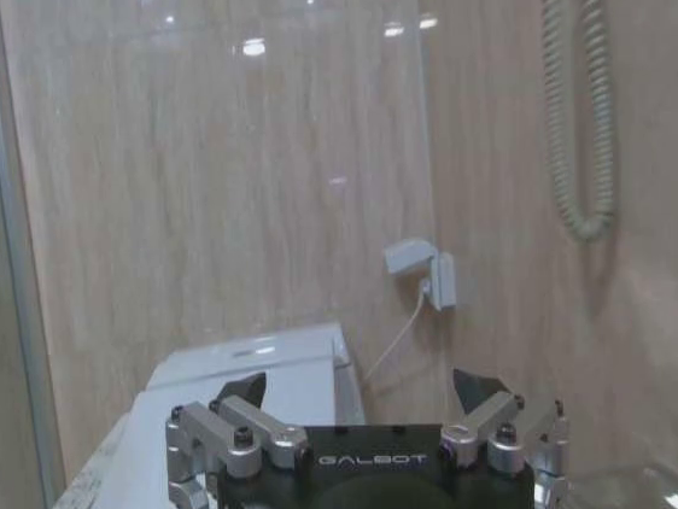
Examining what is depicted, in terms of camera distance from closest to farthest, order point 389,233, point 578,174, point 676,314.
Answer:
point 676,314 → point 578,174 → point 389,233

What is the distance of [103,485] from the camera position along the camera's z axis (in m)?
0.605

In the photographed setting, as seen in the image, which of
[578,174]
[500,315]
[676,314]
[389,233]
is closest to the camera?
[676,314]

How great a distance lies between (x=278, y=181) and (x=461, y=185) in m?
0.455

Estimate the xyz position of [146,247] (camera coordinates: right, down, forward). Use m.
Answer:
(-0.500, -0.013, 1.023)

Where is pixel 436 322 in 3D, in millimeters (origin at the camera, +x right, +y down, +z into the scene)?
(245, 128, 981)

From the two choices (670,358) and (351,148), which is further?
(351,148)

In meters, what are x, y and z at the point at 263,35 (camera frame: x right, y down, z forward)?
(-0.190, -0.414, 0.994)

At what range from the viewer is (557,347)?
1.574 feet

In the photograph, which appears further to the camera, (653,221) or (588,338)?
(588,338)

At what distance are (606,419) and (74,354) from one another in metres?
1.154

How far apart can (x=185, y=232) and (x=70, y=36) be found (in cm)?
46.2

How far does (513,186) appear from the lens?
1.858ft

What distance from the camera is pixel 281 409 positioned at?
65.7 centimetres

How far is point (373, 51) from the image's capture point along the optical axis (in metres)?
0.979

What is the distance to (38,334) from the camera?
1016 mm

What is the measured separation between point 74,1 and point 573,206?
116.7 centimetres

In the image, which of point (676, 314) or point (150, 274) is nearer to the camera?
point (676, 314)

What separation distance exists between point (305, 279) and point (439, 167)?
39.0 centimetres

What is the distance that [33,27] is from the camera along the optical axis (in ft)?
3.266

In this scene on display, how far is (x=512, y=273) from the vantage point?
59.8 centimetres

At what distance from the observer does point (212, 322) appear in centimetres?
102.0

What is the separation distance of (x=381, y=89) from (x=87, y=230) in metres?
0.806
